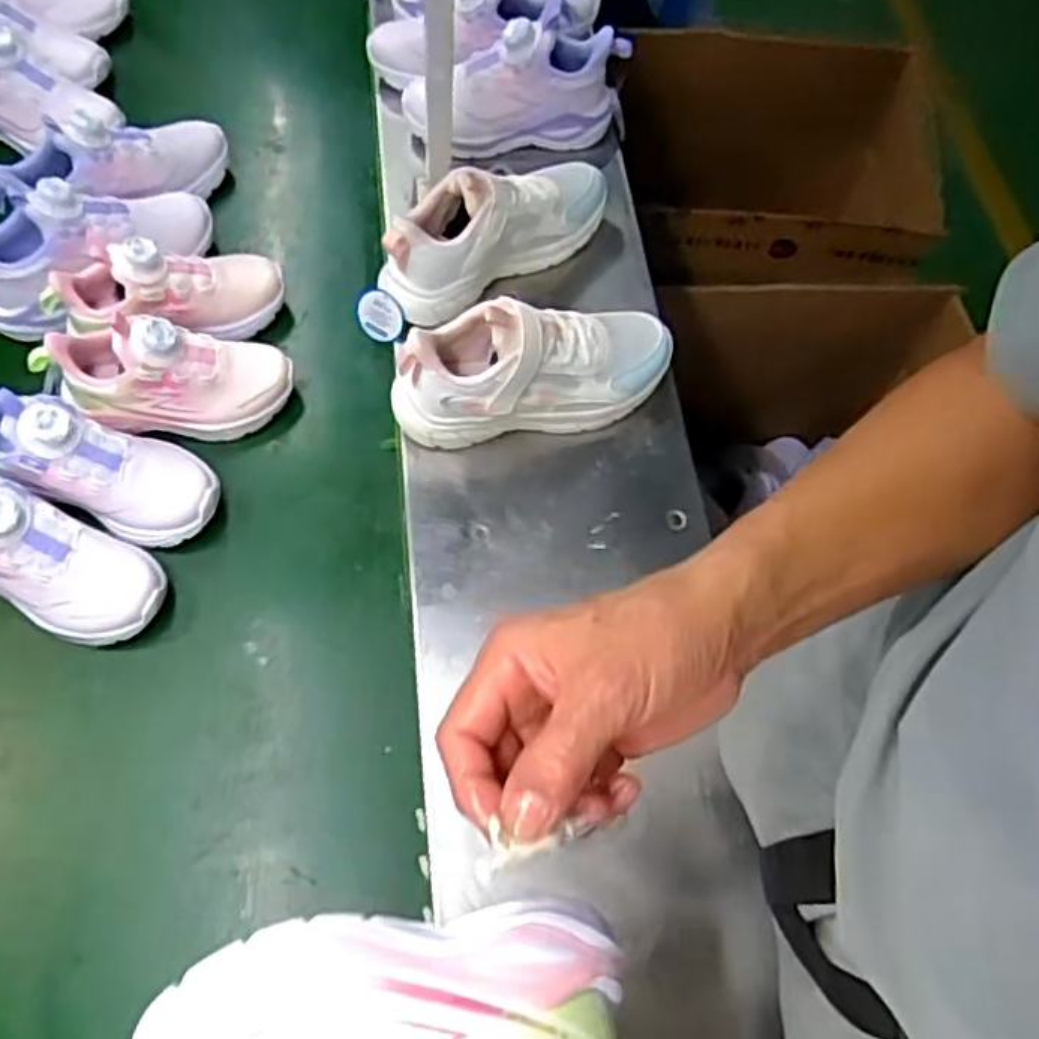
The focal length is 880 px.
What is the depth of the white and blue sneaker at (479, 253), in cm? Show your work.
Edges: (378, 283), (601, 171)
Actual span parallel to the image plane ≈ 21.7 cm
Span in pixels = √((601 − 378)² + (283 − 171)²) = 250 px
Depth = focal length × actual span / span in pixels = 880 × 21.7 / 250 = 76.4 cm
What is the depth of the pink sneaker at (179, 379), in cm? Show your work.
Edges: (35, 350), (282, 412)
Actual span parallel to the image plane ≈ 21.1 cm
Span in pixels = √((282 − 35)² + (412 − 350)²) = 255 px
Depth = focal length × actual span / span in pixels = 880 × 21.1 / 255 = 72.8 cm
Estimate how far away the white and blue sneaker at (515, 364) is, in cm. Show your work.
Edges: (391, 385), (672, 348)
Actual span parallel to the image plane ≈ 22.7 cm
Span in pixels = √((672 − 391)² + (385 − 348)²) = 283 px
Depth = focal length × actual span / span in pixels = 880 × 22.7 / 283 = 70.6 cm
